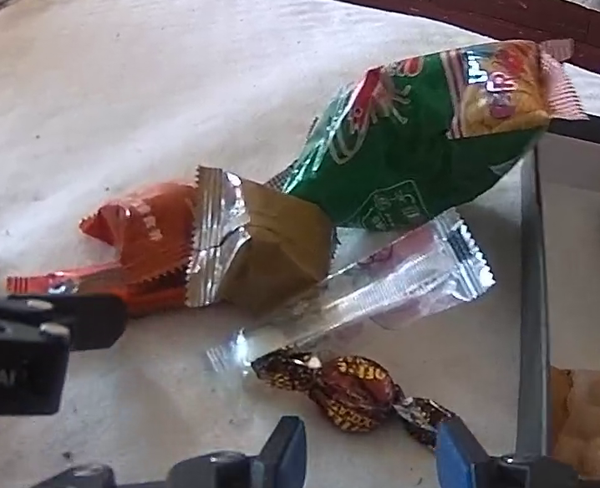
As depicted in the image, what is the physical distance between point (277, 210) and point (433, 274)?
0.204ft

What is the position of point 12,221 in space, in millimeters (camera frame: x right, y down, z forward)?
(-141, -13, 280)

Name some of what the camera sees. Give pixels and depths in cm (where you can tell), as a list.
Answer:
- small wrapped sweet (357, 394): 18.7 cm
- grey tray (531, 285)

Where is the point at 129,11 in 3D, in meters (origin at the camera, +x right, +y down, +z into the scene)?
(-0.162, -0.217, 0.536)

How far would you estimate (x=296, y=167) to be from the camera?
10.00 inches

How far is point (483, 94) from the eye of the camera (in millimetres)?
207

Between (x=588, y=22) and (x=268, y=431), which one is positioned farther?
(x=588, y=22)

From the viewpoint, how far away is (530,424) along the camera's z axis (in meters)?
0.164

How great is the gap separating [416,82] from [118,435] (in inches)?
6.46

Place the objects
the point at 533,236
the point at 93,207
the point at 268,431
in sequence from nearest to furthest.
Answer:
the point at 268,431 → the point at 533,236 → the point at 93,207

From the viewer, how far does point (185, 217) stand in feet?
0.772

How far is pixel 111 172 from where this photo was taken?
0.304 metres

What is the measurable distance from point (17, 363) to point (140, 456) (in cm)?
6.4

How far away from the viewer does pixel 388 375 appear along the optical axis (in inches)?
7.62

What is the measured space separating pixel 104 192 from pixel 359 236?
12.5 centimetres

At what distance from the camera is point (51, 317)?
166 mm

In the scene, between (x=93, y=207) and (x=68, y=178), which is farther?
(x=68, y=178)

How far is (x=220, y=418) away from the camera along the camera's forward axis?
19.5 cm
